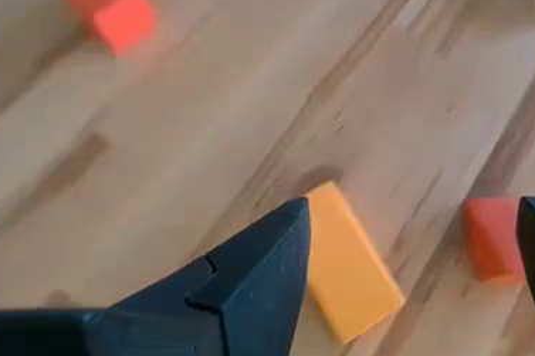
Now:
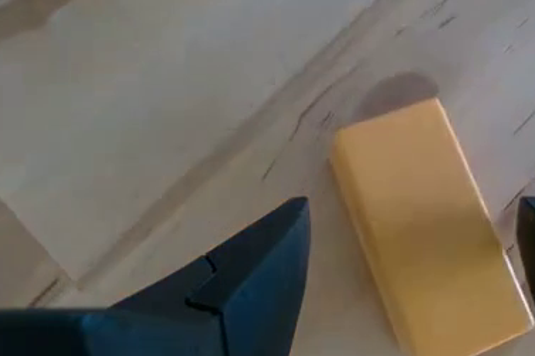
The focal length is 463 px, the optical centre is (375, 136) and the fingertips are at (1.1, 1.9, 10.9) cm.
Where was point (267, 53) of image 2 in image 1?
[229, 168]
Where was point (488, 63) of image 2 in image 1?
[372, 149]
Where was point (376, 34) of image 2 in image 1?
[297, 144]
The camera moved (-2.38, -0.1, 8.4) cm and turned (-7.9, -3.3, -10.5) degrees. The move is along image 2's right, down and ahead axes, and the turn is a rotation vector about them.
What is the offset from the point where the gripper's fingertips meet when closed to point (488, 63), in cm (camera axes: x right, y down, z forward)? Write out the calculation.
In image 1: (372, 149)
Lens distortion: small
With the camera's turn undone = (372, 149) rotated by (7.9, 3.3, 10.5) degrees = (402, 87)
Parallax in x = 402 - 488 = -86 px
Pixels from centre = 402 - 375 = 27 px
Depth = (focal length * move right - pixels from centre * move ahead) / parallax = (463 * (-2.38) - 27 * 8.4) / (-86) = (-1101.94 - 226.8) / (-86) = -1328.74 / (-86) = 15.5 cm
Right of the camera = (x - centre x) * depth / focal length = (488 - 375) * 15.5 / 463 = 3.8 cm
Down from the camera = (y - centre y) * depth / focal length = (63 - 136) * 15.5 / 463 = -2.4 cm
Offset = (right, down, depth) - fingertips = (3.8, -2.4, 15.5) - (1.1, 1.9, 10.9) = (2.7, -4.3, 4.6) cm
Is that point where the fingertips would close? no
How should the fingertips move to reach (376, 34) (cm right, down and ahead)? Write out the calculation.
In image 1: (297, 144)
Lens distortion: small
With the camera's turn undone = (297, 144) rotated by (7.9, 3.3, 10.5) degrees = (329, 68)
Parallax in x = 329 - 376 = -47 px
Pixels from centre = 329 - 375 = -46 px
Depth = (focal length * move right - pixels from centre * move ahead) / parallax = (463 * (-2.38) - (-46) * 8.4) / (-47) = (-1101.94 - (-386.4)) / (-47) = -715.54 / (-47) = 15.2 cm
Right of the camera = (x - centre x) * depth / focal length = (376 - 375) * 15.2 / 463 = 0.0 cm
Down from the camera = (y - centre y) * depth / focal length = (34 - 136) * 15.2 / 463 = -3.3 cm
Offset = (right, down, depth) - fingertips = (0.0, -3.3, 15.2) - (1.1, 1.9, 10.9) = (-1.1, -5.2, 4.3) cm
Is that point where the fingertips would close? no
